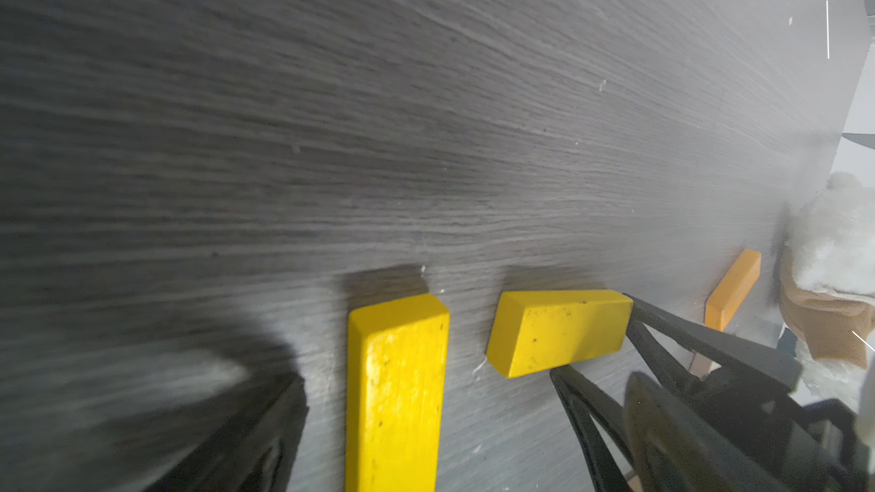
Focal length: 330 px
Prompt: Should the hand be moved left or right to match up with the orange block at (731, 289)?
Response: Confirmed: right.

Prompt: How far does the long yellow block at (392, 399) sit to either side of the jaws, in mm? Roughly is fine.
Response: 19 mm left to line up with the long yellow block at (392, 399).

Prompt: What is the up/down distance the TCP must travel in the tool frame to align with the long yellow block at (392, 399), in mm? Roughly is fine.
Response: Target offset 5 mm down.

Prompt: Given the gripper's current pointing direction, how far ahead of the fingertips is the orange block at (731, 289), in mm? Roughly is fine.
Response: Roughly 178 mm ahead of the tips.

